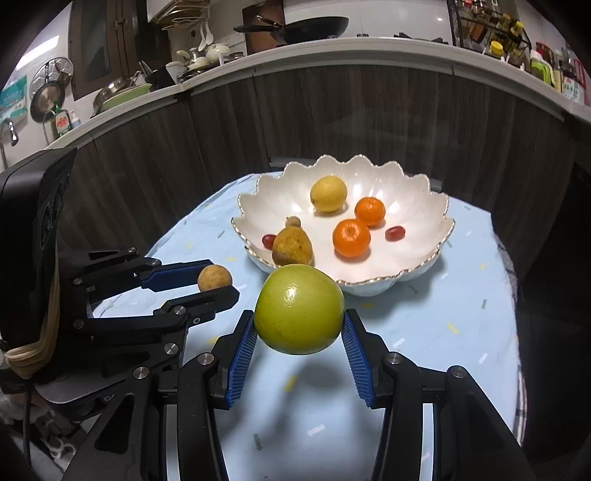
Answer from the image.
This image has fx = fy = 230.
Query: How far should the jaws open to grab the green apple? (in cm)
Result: 4.2 centimeters or so.
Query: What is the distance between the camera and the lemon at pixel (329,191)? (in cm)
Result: It's roughly 32.2 centimeters from the lens.
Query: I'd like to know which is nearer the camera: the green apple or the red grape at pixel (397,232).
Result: Should be the green apple.
